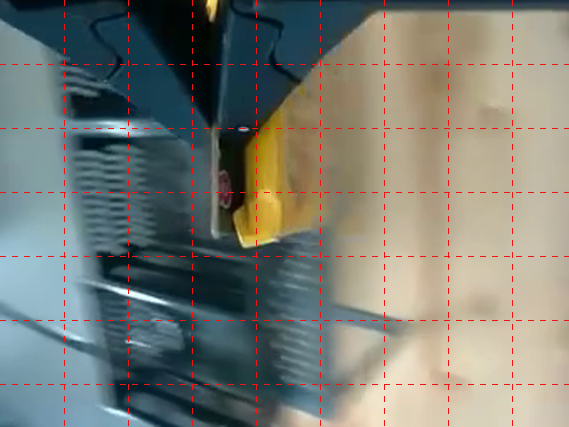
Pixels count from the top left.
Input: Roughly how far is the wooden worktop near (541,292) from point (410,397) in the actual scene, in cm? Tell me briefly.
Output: About 15.7 cm, straight-line.
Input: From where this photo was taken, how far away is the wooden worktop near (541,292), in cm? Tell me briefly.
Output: 40.6 cm.
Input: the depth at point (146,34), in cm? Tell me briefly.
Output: Roughly 6.6 cm from the viewpoint.
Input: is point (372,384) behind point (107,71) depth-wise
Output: Yes.
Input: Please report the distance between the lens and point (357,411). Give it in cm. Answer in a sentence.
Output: That's 53.3 cm.
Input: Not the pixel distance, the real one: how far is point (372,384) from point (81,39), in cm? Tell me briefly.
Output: Best guess: 49.6 cm.
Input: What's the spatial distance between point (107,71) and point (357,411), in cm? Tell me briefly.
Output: Roughly 51.4 cm.
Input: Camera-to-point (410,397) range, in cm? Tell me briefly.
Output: Roughly 49.5 cm from the viewpoint.
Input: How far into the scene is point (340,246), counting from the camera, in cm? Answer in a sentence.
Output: It's 49.4 cm away.
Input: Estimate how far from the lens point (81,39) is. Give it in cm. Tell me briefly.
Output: Approximately 6.4 cm.
